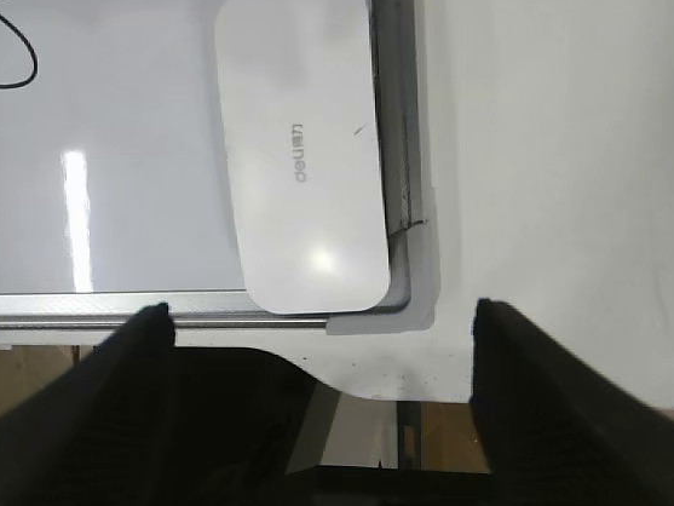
lens-to-eraser seen at <300, 148> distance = 23.9 cm
estimated 3D distance, the spot at <438, 298> to the spot at <396, 291> = 2.9 cm
the spot at <318, 211> camera distance = 24.5 cm
deeper of the spot at <594, 440> and the spot at <669, 164> = the spot at <669, 164>
the spot at <438, 298> depth estimate = 29.3 cm
the spot at <416, 125> depth (from camera) = 26.0 cm
depth to the spot at <396, 291> = 27.6 cm
the spot at <353, 311> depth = 28.0 cm
